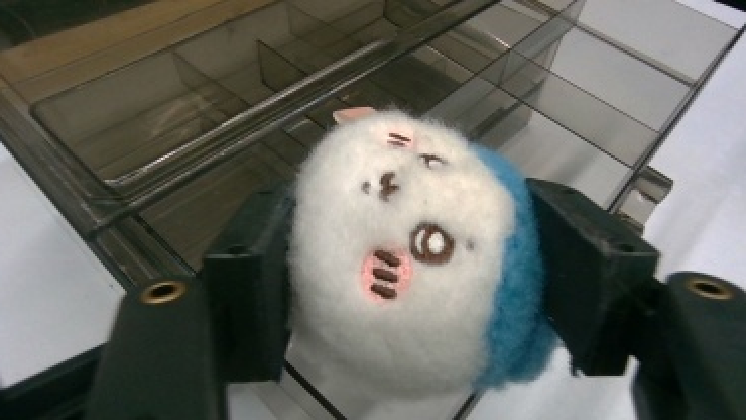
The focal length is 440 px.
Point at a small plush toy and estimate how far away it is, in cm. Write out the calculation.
Location: (416, 265)
Opposite edges: (292, 258), (537, 241)
Size in pixels = sqrt((537 - 292)^2 + (258 - 241)^2) = 246 px
Actual size: about 5.2 cm
Depth = focal length * actual size / size in pixels = 440 * 5.2 / 246 = 9.3 cm
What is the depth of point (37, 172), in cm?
9.7
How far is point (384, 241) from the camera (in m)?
0.088
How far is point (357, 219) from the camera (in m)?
0.089
